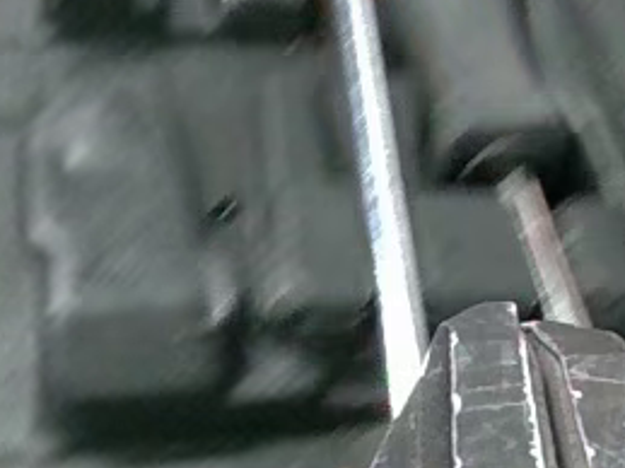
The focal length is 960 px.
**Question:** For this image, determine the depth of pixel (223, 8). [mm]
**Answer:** 176

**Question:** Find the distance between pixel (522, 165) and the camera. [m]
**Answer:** 0.150

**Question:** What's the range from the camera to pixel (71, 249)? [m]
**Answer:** 0.134

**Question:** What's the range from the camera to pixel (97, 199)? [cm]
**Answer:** 13.9

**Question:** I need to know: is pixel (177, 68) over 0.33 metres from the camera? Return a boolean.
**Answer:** False

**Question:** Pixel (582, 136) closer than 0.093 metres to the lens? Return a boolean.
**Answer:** False

